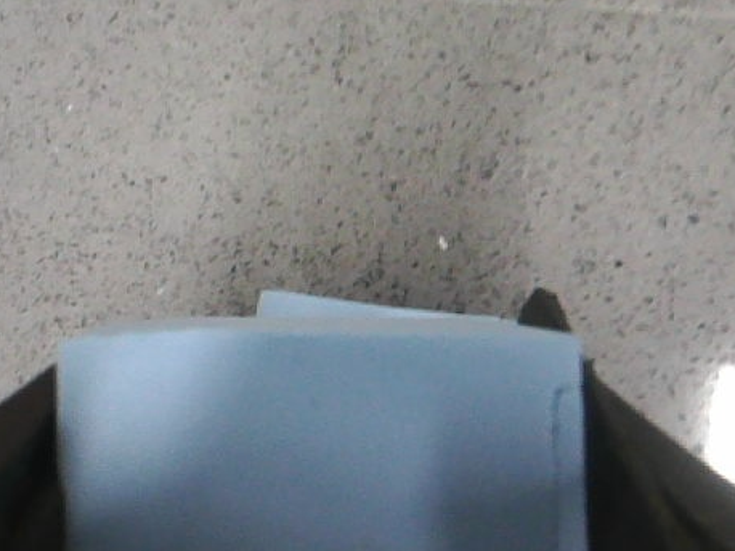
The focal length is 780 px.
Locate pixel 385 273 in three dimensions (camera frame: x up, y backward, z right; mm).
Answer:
(1, -237, 6)

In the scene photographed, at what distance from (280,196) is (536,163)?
3.15 inches

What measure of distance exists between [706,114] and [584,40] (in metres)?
0.041

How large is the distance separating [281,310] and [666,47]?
0.463 feet

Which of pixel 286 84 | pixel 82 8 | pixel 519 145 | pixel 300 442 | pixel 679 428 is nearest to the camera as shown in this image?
pixel 300 442

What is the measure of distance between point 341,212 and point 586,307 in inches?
3.05

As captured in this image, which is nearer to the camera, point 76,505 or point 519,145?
point 76,505

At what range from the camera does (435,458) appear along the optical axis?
3.48 inches

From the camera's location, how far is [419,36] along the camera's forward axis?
0.249 meters

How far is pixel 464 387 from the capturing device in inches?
3.51

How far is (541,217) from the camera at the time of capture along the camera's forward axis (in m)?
0.230

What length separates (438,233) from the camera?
23.6 cm

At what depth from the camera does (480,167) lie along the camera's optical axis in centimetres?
23.6

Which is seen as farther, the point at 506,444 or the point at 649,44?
the point at 649,44

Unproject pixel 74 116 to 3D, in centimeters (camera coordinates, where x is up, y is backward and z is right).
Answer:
(5.6, -27.3, -10.4)

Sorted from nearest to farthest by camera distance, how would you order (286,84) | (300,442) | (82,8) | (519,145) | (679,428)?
1. (300,442)
2. (679,428)
3. (519,145)
4. (286,84)
5. (82,8)

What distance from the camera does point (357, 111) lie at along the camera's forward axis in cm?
24.9

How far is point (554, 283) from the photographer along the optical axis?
0.740ft

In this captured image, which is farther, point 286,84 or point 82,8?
point 82,8

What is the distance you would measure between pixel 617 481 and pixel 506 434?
13 millimetres

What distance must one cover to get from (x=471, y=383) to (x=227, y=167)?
0.599 ft

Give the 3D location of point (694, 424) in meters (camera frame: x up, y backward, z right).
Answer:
(-0.038, -0.211, 0.084)

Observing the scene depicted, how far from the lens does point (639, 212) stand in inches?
8.81
